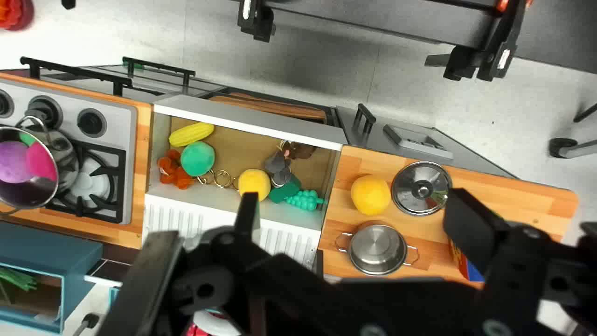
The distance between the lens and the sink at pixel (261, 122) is 24.8 in.
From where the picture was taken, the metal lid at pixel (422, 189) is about 22.1 in away.
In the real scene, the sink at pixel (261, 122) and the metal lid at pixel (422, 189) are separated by 12.0 in, point to point.
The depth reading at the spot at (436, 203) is 22.4 in.
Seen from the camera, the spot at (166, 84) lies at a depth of 36.2 in.
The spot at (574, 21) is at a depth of 16.1 in.
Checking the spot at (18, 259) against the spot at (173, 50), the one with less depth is the spot at (18, 259).
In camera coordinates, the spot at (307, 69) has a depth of 43.4 in.
